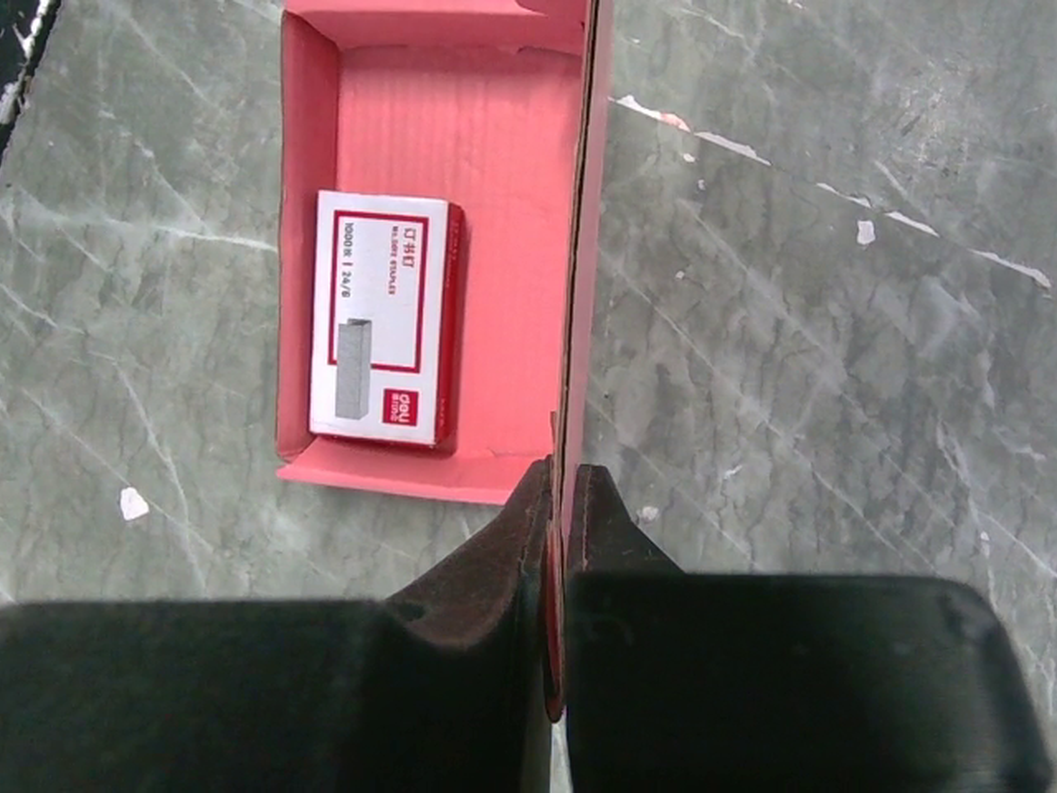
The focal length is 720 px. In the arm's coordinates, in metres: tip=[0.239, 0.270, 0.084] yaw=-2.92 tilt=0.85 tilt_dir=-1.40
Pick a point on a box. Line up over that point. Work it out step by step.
Box: at (385, 318)
Spot straight below the gripper: (572, 447)
Gap right in the picture ~ -0.051 m
Gap up in the picture ~ 0.039 m
Picture right, in the arm's axes = (cos(yaw), sin(yaw)) = (cos(-2.92), sin(-2.92)) = (-0.976, -0.220)
Picture up, in the arm's axes = (-sin(yaw), cos(yaw)) = (0.220, -0.976)
Move = gap right * picture right + gap up * picture up = -0.051 * (-0.976, -0.220) + 0.039 * (0.220, -0.976) = (0.058, -0.027) m
New position = tip + move = (0.239, 0.270) + (0.058, -0.027) = (0.297, 0.243) m
Length of the move = sqrt(0.058**2 + (-0.027)**2) = 0.064 m
Already lined up (within 0.02 m)? 0.064 >= 0.02, so no
